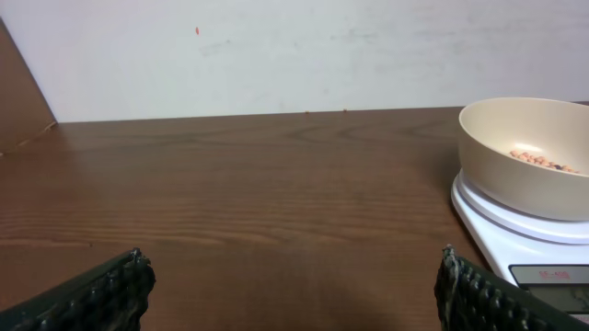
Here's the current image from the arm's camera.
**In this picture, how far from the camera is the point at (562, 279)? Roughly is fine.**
Approx. 24 centimeters.

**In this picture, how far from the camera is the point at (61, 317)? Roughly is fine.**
Approx. 6 centimeters.

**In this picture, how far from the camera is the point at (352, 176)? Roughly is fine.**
Approx. 41 centimeters.

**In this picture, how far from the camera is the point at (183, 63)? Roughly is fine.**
Approx. 56 centimeters.

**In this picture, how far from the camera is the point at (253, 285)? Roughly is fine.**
Approx. 27 centimeters.

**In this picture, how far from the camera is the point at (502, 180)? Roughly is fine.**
Approx. 26 centimeters.

